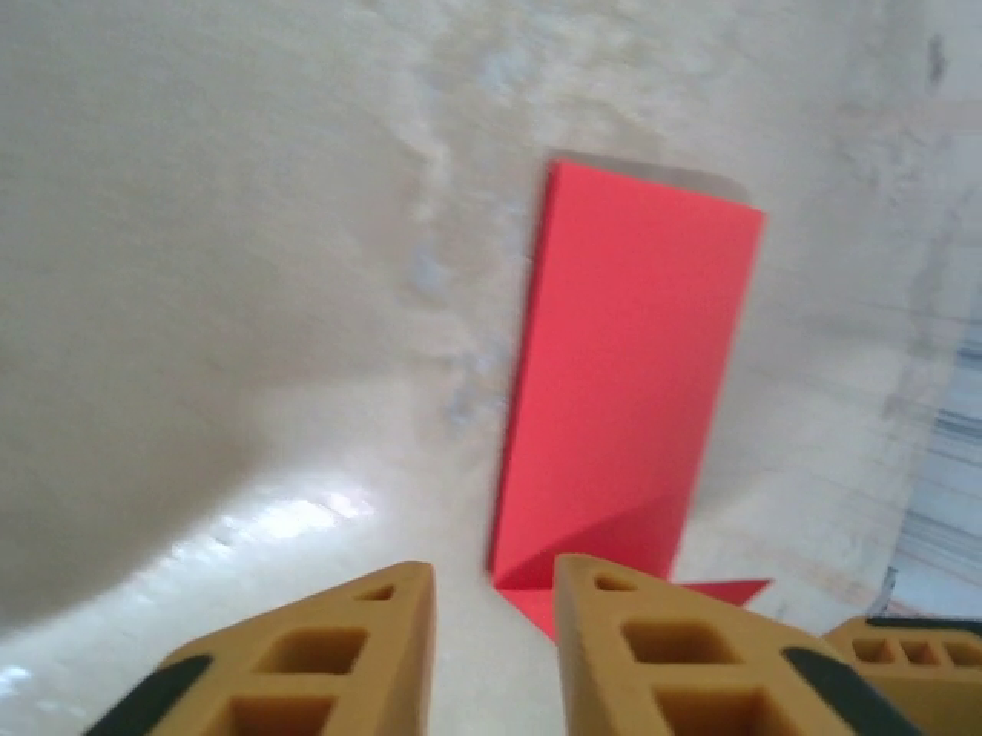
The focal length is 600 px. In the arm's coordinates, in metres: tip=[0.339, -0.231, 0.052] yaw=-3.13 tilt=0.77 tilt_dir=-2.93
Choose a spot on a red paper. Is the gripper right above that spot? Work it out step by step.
Red paper: pixel (642, 269)
Going straight down, the gripper lands at: (363, 494)
Offset right in the picture: about 0.082 m
Offset up in the picture: about 0.037 m
Picture right, in the arm's axes = (cos(yaw), sin(yaw)) = (cos(-3.13), sin(-3.13)) = (-1.000, -0.012)
Picture up, in the arm's axes = (-sin(yaw), cos(yaw)) = (0.012, -1.000)
Move = offset right * picture right + offset up * picture up = 0.082 * (-1.000, -0.012) + 0.037 * (0.012, -1.000) = (-0.082, -0.038) m
Goal = tip + move = (0.339, -0.231) + (-0.082, -0.038) = (0.257, -0.269) m
Length of the move = sqrt((-0.082)^2 + (-0.038)^2) = 0.090 m
Lined up (within 0.02 m)? 0.090 >= 0.02, so no
